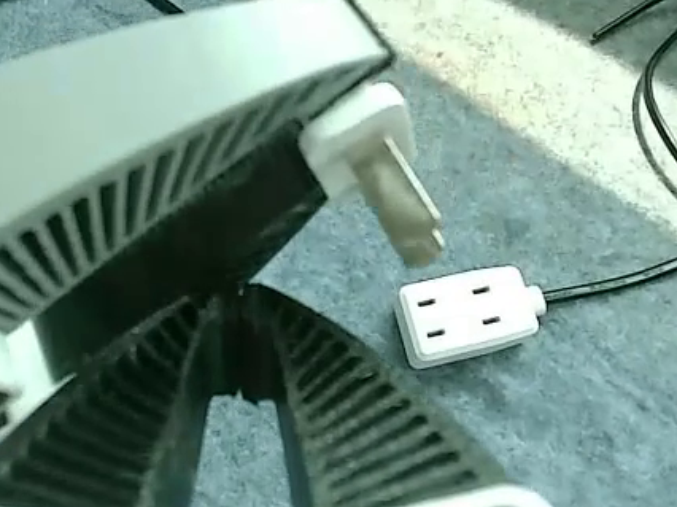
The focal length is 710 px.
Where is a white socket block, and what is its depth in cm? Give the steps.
Position in the image: (468, 317)
Endpoints: (399, 330), (543, 298)
Apparent size = √((543 − 399)² + (330 − 298)²) = 148 px
Physical size ≈ 5.9 cm
Depth = focal length × physical size ÷ apparent size = 710 × 5.9 ÷ 148 = 28.3 cm
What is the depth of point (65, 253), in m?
0.089
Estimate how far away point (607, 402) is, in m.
0.272
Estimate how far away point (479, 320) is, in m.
0.269
